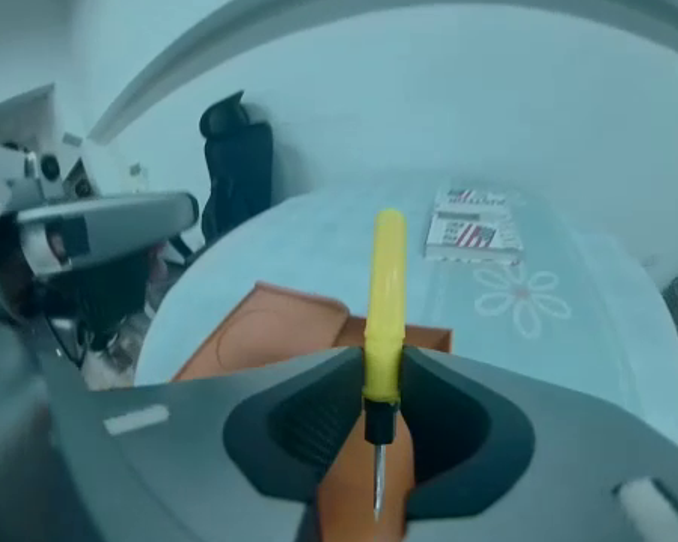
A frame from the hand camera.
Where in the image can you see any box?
(274, 328)

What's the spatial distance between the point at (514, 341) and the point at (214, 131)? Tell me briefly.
roughly 122.5 cm

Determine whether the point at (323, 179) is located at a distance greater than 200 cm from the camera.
no

